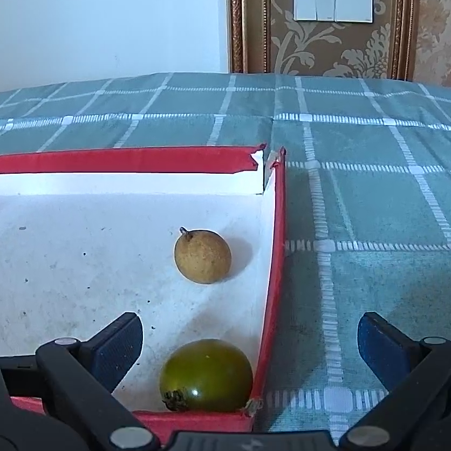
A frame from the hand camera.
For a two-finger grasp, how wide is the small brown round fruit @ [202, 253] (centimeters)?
About 2.9 cm, judging by the image.
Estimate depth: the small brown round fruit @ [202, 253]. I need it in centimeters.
Close to 19.7 cm.
